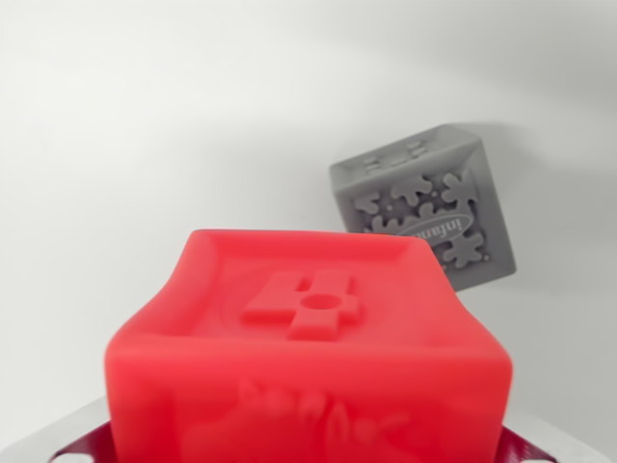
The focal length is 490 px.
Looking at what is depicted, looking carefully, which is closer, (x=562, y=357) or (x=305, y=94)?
(x=305, y=94)

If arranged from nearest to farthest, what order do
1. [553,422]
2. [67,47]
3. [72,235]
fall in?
[67,47], [72,235], [553,422]

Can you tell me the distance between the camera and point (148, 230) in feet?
0.76

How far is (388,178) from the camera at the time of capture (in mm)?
175

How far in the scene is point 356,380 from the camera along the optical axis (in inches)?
2.58

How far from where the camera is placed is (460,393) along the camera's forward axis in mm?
67

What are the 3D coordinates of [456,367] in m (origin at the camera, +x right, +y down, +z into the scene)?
(0.020, 0.020, 0.066)

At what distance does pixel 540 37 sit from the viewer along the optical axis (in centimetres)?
20.8

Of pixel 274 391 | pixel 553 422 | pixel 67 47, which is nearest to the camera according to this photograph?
pixel 274 391

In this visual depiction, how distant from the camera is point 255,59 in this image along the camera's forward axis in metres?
0.21

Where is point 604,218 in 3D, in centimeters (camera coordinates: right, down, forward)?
(14.0, -0.5, 22.9)

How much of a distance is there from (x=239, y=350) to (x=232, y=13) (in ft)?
0.59

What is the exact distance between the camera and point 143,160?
0.732ft

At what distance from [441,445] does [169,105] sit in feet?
0.63

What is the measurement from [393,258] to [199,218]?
147 mm

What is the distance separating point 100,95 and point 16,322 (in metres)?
0.13

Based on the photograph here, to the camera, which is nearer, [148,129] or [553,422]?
[148,129]

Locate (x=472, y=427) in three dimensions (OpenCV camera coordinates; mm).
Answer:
(23, 29, 70)

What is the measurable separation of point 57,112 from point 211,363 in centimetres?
19.7

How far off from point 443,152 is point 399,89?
0.180ft

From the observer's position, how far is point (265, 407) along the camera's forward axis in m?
0.07

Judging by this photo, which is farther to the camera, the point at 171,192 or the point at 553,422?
the point at 553,422

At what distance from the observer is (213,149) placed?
22.2 centimetres
